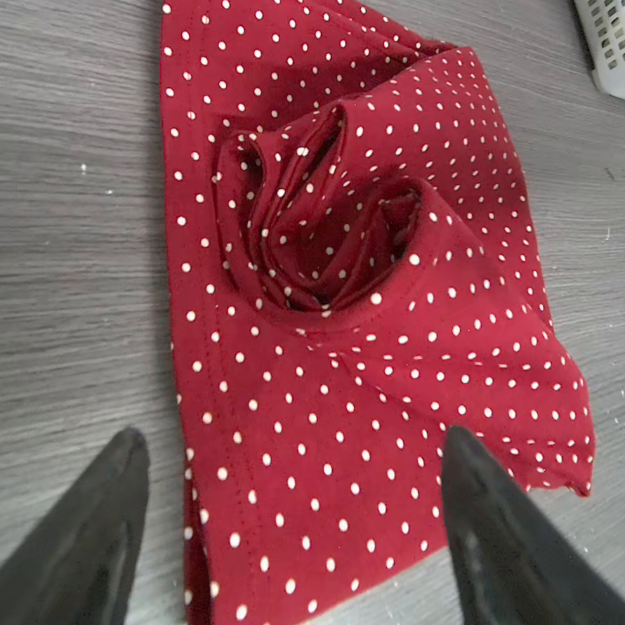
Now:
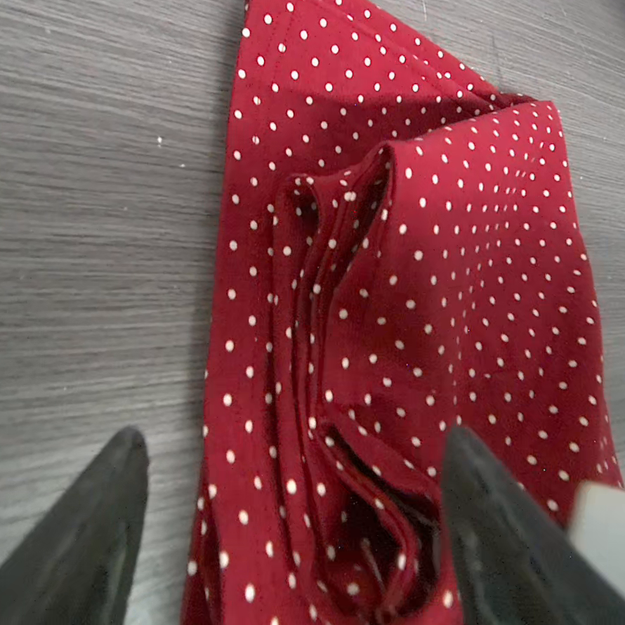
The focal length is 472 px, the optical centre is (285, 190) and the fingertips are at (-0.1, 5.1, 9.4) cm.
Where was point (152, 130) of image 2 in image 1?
[75, 157]
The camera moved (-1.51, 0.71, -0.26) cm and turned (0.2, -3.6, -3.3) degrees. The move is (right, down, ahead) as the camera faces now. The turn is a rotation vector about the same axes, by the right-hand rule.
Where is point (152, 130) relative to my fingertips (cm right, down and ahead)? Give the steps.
In image 1: (75, 157)
Lens distortion: small
Corrected for the turn = (75, 157) rotated by (-0.2, 3.6, 3.3) degrees = (112, 149)
Disparity in x = 112 - 152 = -40 px
Pixels from centre = 112 - 285 = -173 px
Depth = (focal length * move right - pixels from centre * move ahead) / disparity = (472 * (-1.51) - (-173) * (-0.26)) / (-40) = (-712.72 - 44.98) / (-40) = -757.7 / (-40) = 18.9 cm
Right of the camera = (x - centre x) * depth / focal length = (152 - 285) * 18.9 / 472 = -5.3 cm
Down from the camera = (y - centre y) * depth / focal length = (130 - 190) * 18.9 / 472 = -2.4 cm
Offset = (right, down, depth) - fingertips = (-5.3, -2.4, 18.9) - (-0.1, 5.1, 9.4) = (-5.2, -7.5, 9.5) cm
Is that point where the fingertips would close? no
